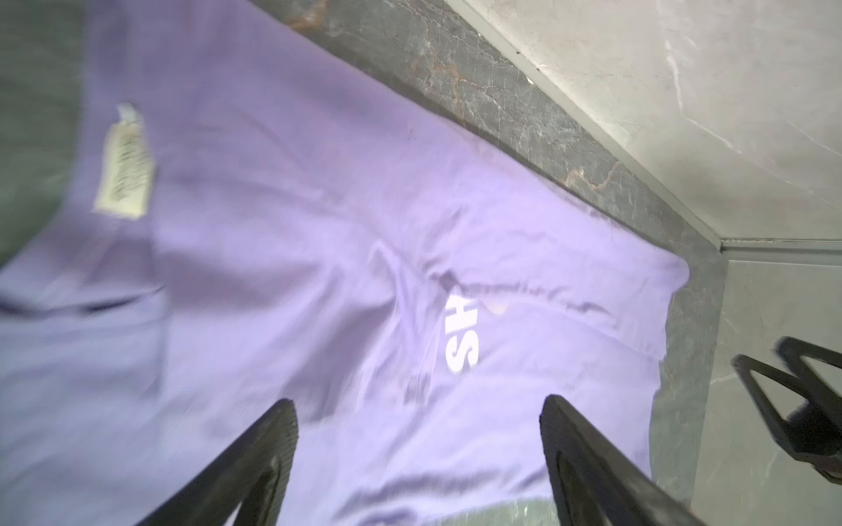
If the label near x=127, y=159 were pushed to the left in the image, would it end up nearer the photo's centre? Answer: No.
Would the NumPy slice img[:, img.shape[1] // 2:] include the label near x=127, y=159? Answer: No.
